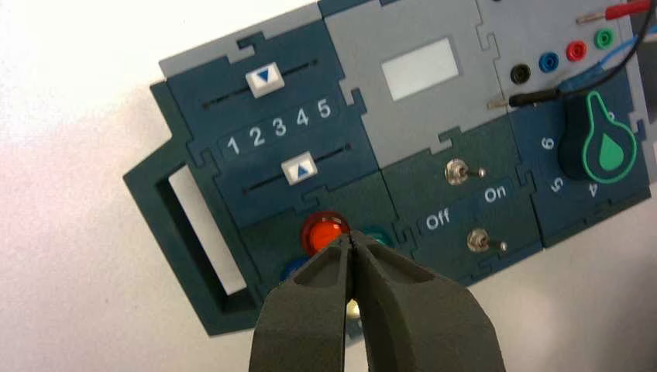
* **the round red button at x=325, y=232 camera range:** 21.2 centimetres
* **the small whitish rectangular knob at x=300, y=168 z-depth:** 20.9 centimetres
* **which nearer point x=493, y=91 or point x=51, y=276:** point x=493, y=91
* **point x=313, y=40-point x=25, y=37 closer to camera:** point x=313, y=40
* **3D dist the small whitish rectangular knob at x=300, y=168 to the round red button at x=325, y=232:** 4.3 centimetres
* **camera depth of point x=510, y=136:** 23.4 centimetres
